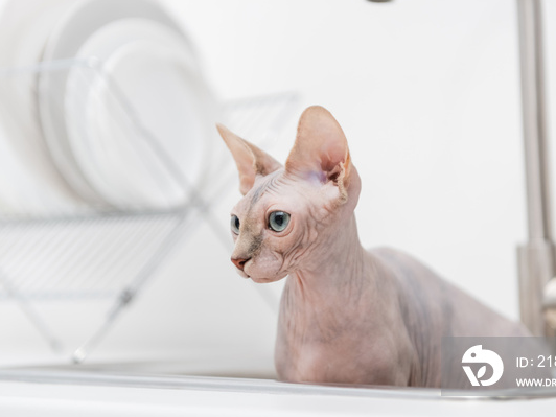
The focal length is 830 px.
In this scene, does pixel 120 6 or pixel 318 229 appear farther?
pixel 120 6

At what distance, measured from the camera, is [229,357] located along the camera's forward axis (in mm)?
1019

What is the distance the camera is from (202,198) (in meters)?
1.18

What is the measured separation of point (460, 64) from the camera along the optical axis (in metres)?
1.09

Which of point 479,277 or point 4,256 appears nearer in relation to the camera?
point 479,277

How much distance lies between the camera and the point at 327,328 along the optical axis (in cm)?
57

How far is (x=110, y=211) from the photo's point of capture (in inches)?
45.3

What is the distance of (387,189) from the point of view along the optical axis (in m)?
1.06

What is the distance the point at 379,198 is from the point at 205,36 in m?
0.50

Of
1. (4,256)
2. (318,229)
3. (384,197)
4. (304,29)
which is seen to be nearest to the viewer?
(318,229)

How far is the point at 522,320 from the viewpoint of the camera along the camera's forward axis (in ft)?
2.78

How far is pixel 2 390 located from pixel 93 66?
0.50 meters

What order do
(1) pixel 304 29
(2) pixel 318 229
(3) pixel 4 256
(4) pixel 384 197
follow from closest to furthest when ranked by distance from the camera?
(2) pixel 318 229 → (4) pixel 384 197 → (1) pixel 304 29 → (3) pixel 4 256

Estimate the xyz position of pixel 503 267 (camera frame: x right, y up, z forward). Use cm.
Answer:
(28, -7, 105)

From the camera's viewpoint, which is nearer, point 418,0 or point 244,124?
point 418,0

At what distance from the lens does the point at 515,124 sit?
106cm

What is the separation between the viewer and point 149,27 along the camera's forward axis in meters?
1.19

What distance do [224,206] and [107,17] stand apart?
33 cm

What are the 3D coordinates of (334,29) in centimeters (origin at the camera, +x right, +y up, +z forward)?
(8, 26, 119)

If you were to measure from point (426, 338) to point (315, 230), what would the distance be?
0.14 m

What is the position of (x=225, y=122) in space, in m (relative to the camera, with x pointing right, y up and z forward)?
(-0.08, 0.13, 1.26)

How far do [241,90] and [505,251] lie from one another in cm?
48

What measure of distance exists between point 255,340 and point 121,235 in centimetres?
31
